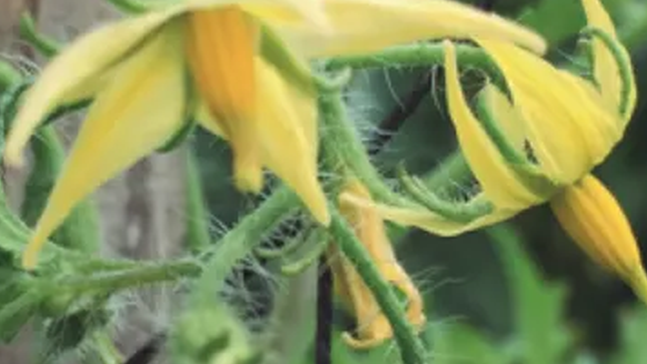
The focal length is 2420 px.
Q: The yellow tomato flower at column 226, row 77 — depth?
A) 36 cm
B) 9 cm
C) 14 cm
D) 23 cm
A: C) 14 cm
